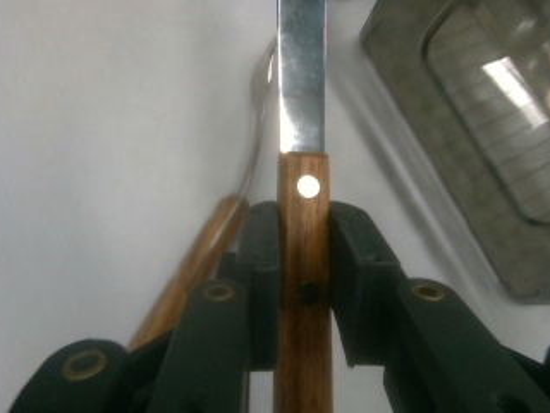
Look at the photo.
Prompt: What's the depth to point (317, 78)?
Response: 9.2cm

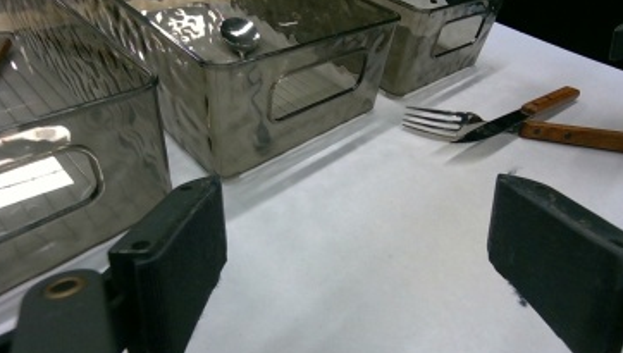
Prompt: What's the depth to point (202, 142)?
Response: 21.5cm

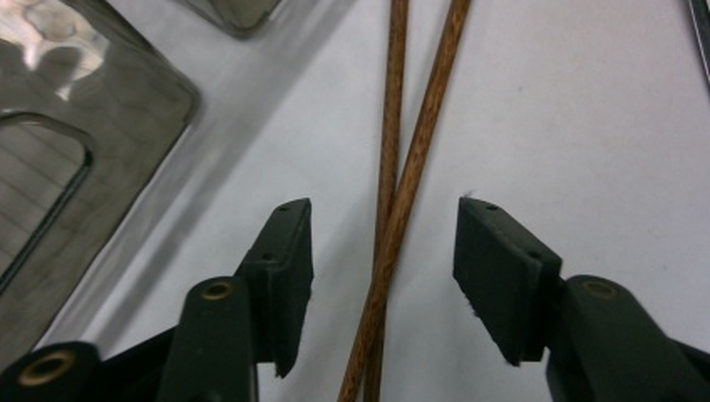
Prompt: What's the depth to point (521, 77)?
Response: 13.6cm

